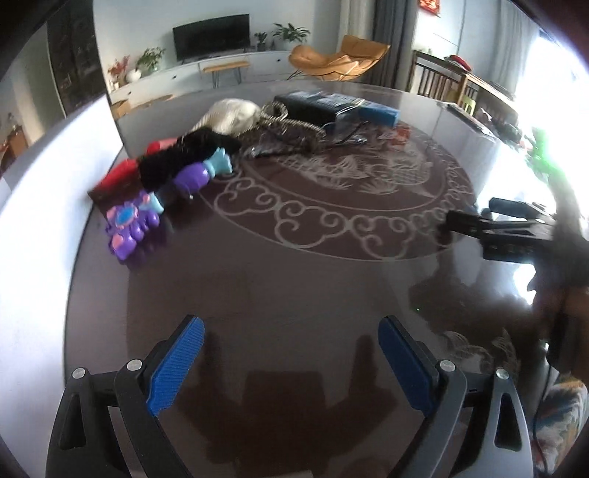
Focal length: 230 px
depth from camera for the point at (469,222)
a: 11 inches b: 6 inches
b
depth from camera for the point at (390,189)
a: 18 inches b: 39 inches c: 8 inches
c
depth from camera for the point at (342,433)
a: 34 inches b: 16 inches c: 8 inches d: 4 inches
d
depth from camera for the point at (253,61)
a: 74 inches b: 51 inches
a
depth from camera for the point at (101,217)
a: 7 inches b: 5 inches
a
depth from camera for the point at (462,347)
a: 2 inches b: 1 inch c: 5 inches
c
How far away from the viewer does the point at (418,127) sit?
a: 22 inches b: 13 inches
b
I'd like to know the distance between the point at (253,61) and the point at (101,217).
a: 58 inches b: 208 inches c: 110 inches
c
